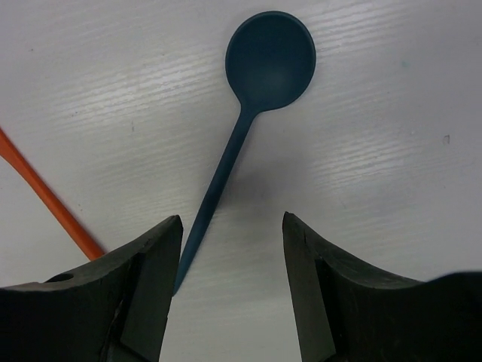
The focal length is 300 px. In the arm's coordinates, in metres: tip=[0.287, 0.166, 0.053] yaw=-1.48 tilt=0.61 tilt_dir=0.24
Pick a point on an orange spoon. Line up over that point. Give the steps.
Orange spoon: pixel (9, 151)
Going straight down, the gripper lands at: (237, 205)
Gap right in the image: about -0.132 m
Gap up in the image: about 0.032 m
Image right, in the arm's axes = (cos(yaw), sin(yaw)) = (cos(-1.48), sin(-1.48)) = (0.091, -0.996)
Image up, in the arm's axes = (-sin(yaw), cos(yaw)) = (0.996, 0.091)
Move = gap right * image right + gap up * image up = -0.132 * (0.091, -0.996) + 0.032 * (0.996, 0.091) = (0.020, 0.134) m
Goal = tip + move = (0.287, 0.166) + (0.020, 0.134) = (0.307, 0.300) m
Length of the move = sqrt(0.020^2 + 0.134^2) = 0.135 m
Lined up before the move (within 0.02 m)? 0.135 >= 0.02, so no
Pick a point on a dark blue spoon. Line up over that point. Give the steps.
Dark blue spoon: pixel (272, 53)
Going straight down, the gripper lands at: (237, 205)
Gap right in the image: about 0.019 m
Gap up in the image: about 0.079 m
Image right, in the arm's axes = (cos(yaw), sin(yaw)) = (cos(-1.48), sin(-1.48)) = (0.091, -0.996)
Image up, in the arm's axes = (-sin(yaw), cos(yaw)) = (0.996, 0.091)
Move = gap right * image right + gap up * image up = 0.019 * (0.091, -0.996) + 0.079 * (0.996, 0.091) = (0.080, -0.012) m
Goal = tip + move = (0.287, 0.166) + (0.080, -0.012) = (0.367, 0.154) m
Length of the move = sqrt(0.080^2 + (-0.012)^2) = 0.081 m
Lined up before the move (within 0.02 m)? 0.081 >= 0.02, so no
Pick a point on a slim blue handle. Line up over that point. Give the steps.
Slim blue handle: pixel (246, 117)
Going straight down, the gripper lands at: (237, 205)
Gap right in the image: about 0.007 m
Gap up in the image: about 0.050 m
Image right, in the arm's axes = (cos(yaw), sin(yaw)) = (cos(-1.48), sin(-1.48)) = (0.091, -0.996)
Image up, in the arm's axes = (-sin(yaw), cos(yaw)) = (0.996, 0.091)
Move = gap right * image right + gap up * image up = 0.007 * (0.091, -0.996) + 0.050 * (0.996, 0.091) = (0.050, -0.002) m
Goal = tip + move = (0.287, 0.166) + (0.050, -0.002) = (0.337, 0.164) m
Length of the move = sqrt(0.050^2 + (-0.002)^2) = 0.050 m
Lined up before the move (within 0.02 m)? 0.050 >= 0.02, so no
